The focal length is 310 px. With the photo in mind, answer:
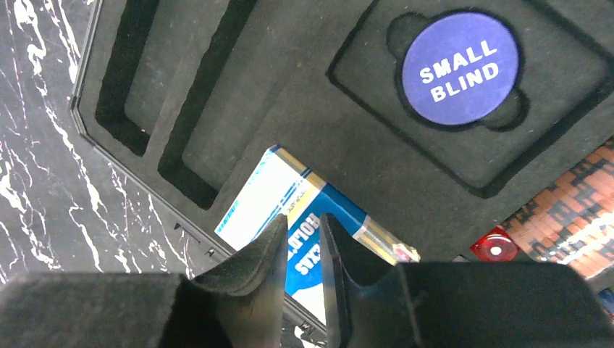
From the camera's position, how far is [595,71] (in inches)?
4.69

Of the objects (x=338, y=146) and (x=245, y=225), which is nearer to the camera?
(x=338, y=146)

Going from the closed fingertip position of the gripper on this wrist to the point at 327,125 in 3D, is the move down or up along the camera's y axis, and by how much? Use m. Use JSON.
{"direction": "up", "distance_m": 0.043}

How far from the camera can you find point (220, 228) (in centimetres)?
17.7

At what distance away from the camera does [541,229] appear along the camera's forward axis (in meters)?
0.12

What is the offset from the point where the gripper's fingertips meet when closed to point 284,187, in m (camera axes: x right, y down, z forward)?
(-0.009, -0.014, 0.004)

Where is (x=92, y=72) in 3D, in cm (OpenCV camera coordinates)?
(-12.4, -6.0, 17.9)

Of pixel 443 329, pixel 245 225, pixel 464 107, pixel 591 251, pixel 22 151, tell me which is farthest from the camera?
pixel 22 151

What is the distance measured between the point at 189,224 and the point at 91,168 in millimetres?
155

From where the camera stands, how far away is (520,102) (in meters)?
0.14

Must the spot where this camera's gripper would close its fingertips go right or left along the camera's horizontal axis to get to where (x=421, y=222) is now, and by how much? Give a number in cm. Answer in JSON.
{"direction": "right", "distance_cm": 5.6}

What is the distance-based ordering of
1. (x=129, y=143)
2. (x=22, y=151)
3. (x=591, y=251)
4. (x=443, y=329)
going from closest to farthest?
(x=443, y=329), (x=591, y=251), (x=129, y=143), (x=22, y=151)

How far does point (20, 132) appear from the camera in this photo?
0.29 m

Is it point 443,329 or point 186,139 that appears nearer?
point 443,329

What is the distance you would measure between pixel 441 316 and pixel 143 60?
21.4 cm

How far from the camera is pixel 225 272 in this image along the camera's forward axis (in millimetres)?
78

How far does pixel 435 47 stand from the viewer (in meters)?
0.14

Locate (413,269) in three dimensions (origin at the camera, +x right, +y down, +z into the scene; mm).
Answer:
(11, 10, 34)

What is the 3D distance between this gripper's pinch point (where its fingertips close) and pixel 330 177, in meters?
0.02

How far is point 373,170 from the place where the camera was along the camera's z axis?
14.7 centimetres

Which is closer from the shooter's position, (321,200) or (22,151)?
(321,200)

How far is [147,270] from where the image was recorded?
311 millimetres

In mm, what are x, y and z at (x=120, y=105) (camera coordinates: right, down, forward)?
(-122, -47, 203)

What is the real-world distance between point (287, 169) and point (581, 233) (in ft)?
0.39

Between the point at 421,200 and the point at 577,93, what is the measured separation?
0.241 ft

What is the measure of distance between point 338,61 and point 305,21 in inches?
1.12

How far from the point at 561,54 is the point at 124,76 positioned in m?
0.22
